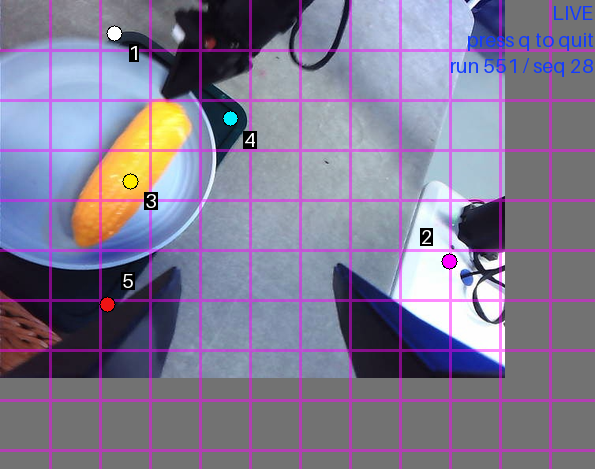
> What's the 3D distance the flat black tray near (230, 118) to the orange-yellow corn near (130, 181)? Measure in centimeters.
about 15.0 cm
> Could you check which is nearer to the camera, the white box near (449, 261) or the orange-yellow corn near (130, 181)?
the orange-yellow corn
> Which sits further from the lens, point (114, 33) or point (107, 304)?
point (114, 33)
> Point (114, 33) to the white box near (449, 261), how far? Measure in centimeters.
about 46.6 cm
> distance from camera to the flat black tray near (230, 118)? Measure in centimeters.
about 39.6 cm
